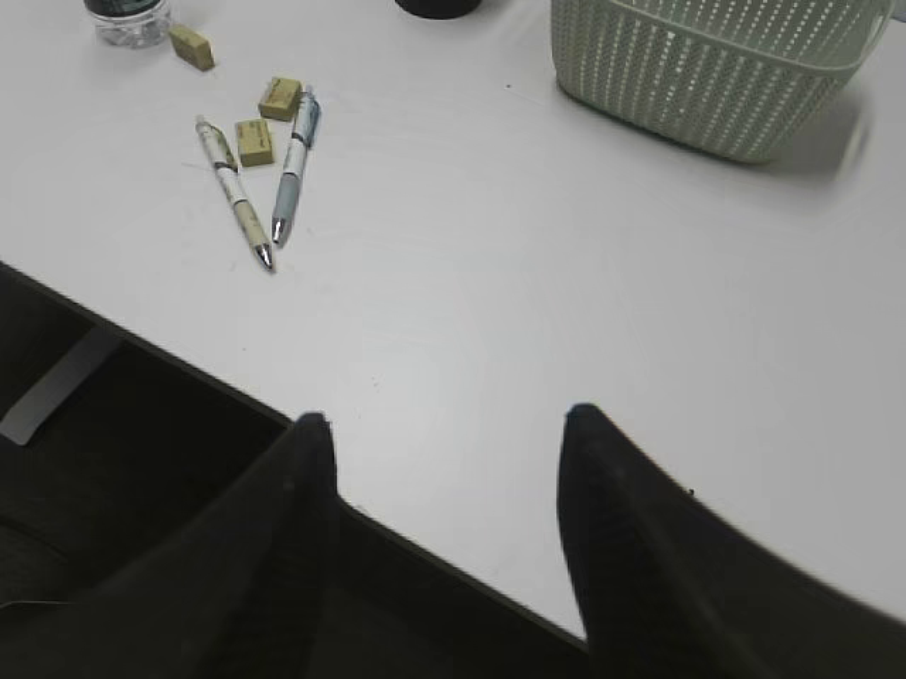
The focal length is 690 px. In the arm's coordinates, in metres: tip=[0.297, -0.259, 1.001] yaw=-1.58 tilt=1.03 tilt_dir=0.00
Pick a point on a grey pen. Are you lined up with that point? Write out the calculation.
Grey pen: pixel (306, 123)
Spot straight below the gripper: (447, 661)
Error right in the picture ≈ -0.094 m
Error up in the picture ≈ 0.333 m
Picture right, in the arm's axes = (cos(yaw), sin(yaw)) = (cos(-1.58), sin(-1.58)) = (-0.009, -1.000)
Picture up, in the arm's axes = (-sin(yaw), cos(yaw)) = (1.000, -0.009)
Move = error right × picture right + error up × picture up = -0.094 × (-0.009, -1.000) + 0.333 × (1.000, -0.009) = (0.334, 0.091) m
New position = tip + move = (0.297, -0.259) + (0.334, 0.091) = (0.631, -0.168) m
Length of the move = √(0.334² + 0.091²) = 0.346 m
Lined up (within 0.02 m)? 0.346 ≥ 0.02, so no
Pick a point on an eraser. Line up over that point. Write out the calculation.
Eraser: pixel (281, 99)
Spot straight below the gripper: (447, 661)
Error right in the picture ≈ -0.113 m
Error up in the picture ≈ 0.354 m
Picture right, in the arm's axes = (cos(yaw), sin(yaw)) = (cos(-1.58), sin(-1.58)) = (-0.009, -1.000)
Picture up, in the arm's axes = (-sin(yaw), cos(yaw)) = (1.000, -0.009)
Move = error right × picture right + error up × picture up = -0.113 × (-0.009, -1.000) + 0.354 × (1.000, -0.009) = (0.355, 0.110) m
New position = tip + move = (0.297, -0.259) + (0.355, 0.110) = (0.652, -0.149) m
Length of the move = √(0.355² + 0.110²) = 0.372 m
Lined up already (within 0.02 m)? 0.372 ≥ 0.02, so no
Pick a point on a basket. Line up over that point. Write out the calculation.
Basket: pixel (722, 77)
Spot straight below the gripper: (447, 661)
Error right in the picture ≈ 0.172 m
Error up in the picture ≈ 0.314 m
Picture right, in the arm's axes = (cos(yaw), sin(yaw)) = (cos(-1.58), sin(-1.58)) = (-0.009, -1.000)
Picture up, in the arm's axes = (-sin(yaw), cos(yaw)) = (1.000, -0.009)
Move = error right × picture right + error up × picture up = 0.172 × (-0.009, -1.000) + 0.314 × (1.000, -0.009) = (0.312, -0.175) m
New position = tip + move = (0.297, -0.259) + (0.312, -0.175) = (0.609, -0.434) m
Length of the move = √(0.312² + (-0.175)²) = 0.358 m
Lined up already (within 0.02 m)? 0.358 ≥ 0.02, so no
